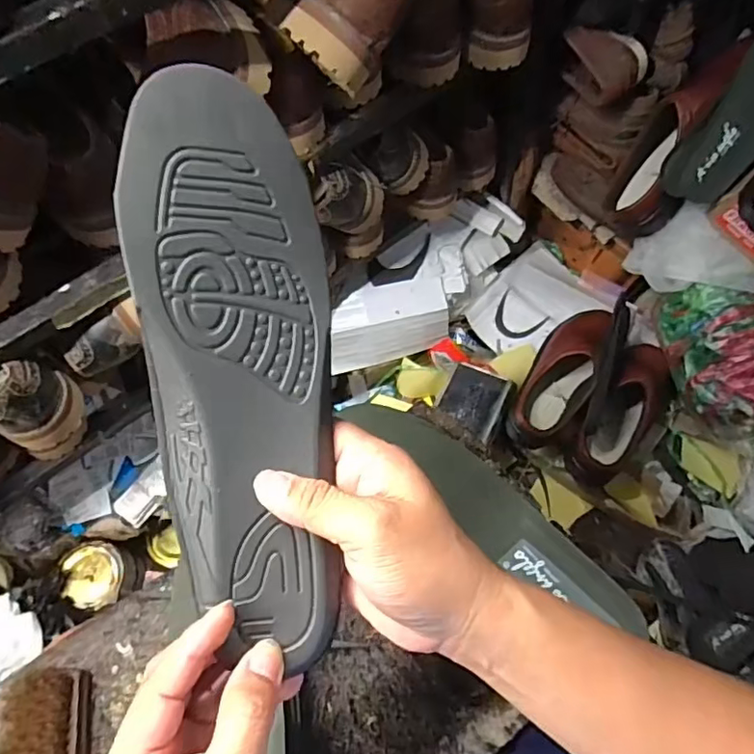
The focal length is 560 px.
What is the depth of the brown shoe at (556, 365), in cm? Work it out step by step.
Edges: (589, 311), (531, 449)
True size parallel to the image plane: about 22.9 cm
Size in pixels = sqrt((589 - 531)^2 + (449 - 311)^2) = 150 px
Distance = focal length * true size / size in pixels = 560 * 22.9 / 150 = 85.5 cm
